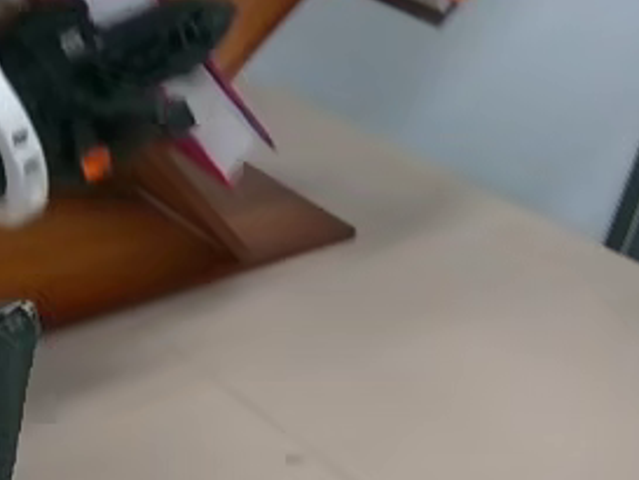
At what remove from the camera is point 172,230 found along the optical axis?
605mm

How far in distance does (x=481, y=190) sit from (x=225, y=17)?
1.520ft

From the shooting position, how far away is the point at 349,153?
814 millimetres

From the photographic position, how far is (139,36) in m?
0.342

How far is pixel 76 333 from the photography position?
49.2cm

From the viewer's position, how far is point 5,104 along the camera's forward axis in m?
0.284

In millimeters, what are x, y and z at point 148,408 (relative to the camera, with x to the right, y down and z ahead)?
(-85, 83, 448)

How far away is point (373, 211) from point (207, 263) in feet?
0.601

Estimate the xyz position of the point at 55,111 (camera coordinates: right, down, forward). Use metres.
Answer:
(-0.090, -0.044, 0.306)

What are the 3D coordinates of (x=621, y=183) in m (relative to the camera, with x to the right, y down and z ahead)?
(0.283, -0.054, 0.878)

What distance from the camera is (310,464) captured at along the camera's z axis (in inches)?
17.25

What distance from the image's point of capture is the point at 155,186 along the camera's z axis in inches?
23.42

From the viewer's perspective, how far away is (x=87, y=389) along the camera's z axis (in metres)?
0.451

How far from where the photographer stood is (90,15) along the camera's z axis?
347 millimetres
